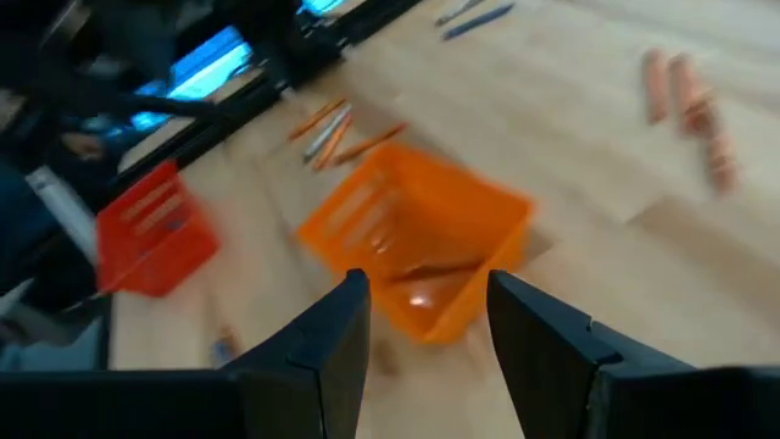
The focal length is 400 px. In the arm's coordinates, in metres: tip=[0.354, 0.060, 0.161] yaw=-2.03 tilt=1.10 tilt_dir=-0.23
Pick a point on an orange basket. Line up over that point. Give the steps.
Orange basket: pixel (416, 223)
Spot straight below the gripper: (538, 422)
Offset right in the picture ~ -0.067 m
Offset up in the picture ~ 0.163 m
Picture right, in the arm's axes = (cos(yaw), sin(yaw)) = (cos(-2.03), sin(-2.03)) = (-0.443, -0.896)
Picture up, in the arm's axes = (-sin(yaw), cos(yaw)) = (0.896, -0.443)
Move = offset right * picture right + offset up * picture up = -0.067 * (-0.443, -0.896) + 0.163 * (0.896, -0.443) = (0.176, -0.012) m
Target = tip + move = (0.354, 0.060) + (0.176, -0.012) = (0.530, 0.048) m
Distance to move = sqrt(0.176**2 + (-0.012)**2) = 0.176 m
Lined up before moving (within 0.02 m)? 0.176 >= 0.02, so no
